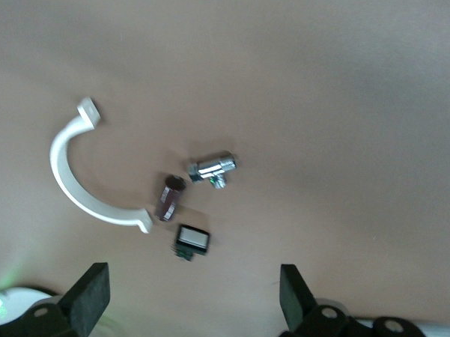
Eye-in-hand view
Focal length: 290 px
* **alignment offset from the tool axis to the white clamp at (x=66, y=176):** 18.8 cm left, 3.4 cm up
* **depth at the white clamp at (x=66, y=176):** 39.0 cm
